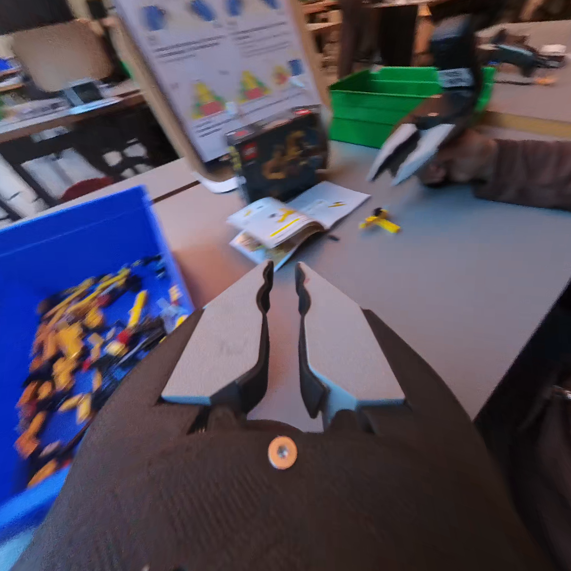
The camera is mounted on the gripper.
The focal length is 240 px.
Operator: Find the real distance, not the image one, between the spot at pixel (97, 72) and the spot at pixel (304, 195). Give it in inches. No need to be exact. Write numbers in words.
Robot: sixty-two inches
Operator: Find the real distance, not the image one, between the spot at pixel (536, 314) and the spot at pixel (371, 37). Give it in inches. No need to be exact. Write numbers in words.
Robot: one hundred forty-one inches
Operator: Find the real distance, not the image one, between the spot at pixel (360, 286) and the spot at pixel (408, 149). Give it in inches. No need to be exact. Write numbers in words.
Robot: nine inches
Operator: What is the distance between the camera and the spot at pixel (536, 314)? Give it in inches. No need to be exact. Write numbers in words.
Robot: ten inches
Operator: From the camera, how far is the spot at pixel (10, 101)? Give it in inches. No need to be exact. Write numbers in words.
Robot: fifty-eight inches
Operator: closest to cam between the spot at pixel (408, 149) and the spot at pixel (360, 286)?
Robot: the spot at pixel (360, 286)
Operator: Which sits closer to the camera, the spot at pixel (97, 72) or the spot at pixel (371, 37), in this frame?
Robot: the spot at pixel (97, 72)
Operator: is the spot at pixel (304, 195) further away than 8 inches from cam
Robot: yes
